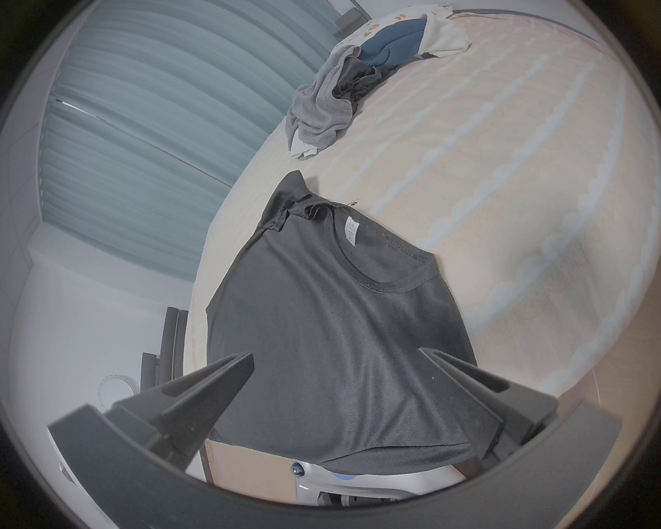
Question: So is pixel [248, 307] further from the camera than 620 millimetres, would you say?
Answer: no

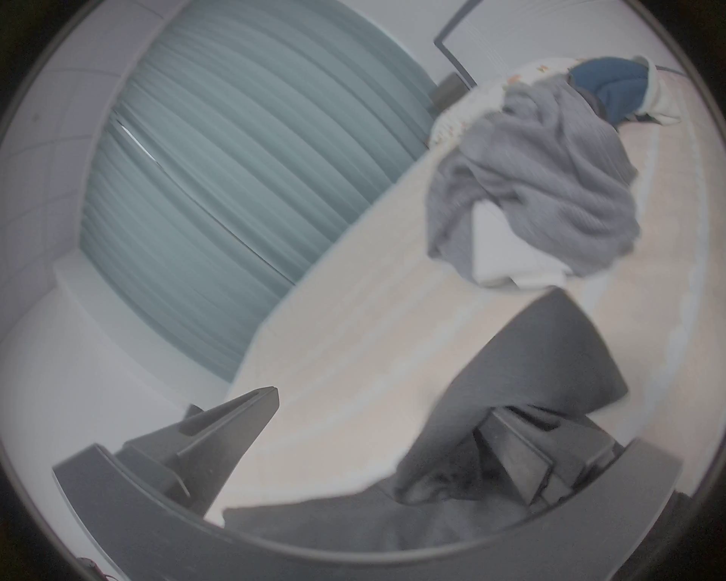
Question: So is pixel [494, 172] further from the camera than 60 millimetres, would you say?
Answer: yes

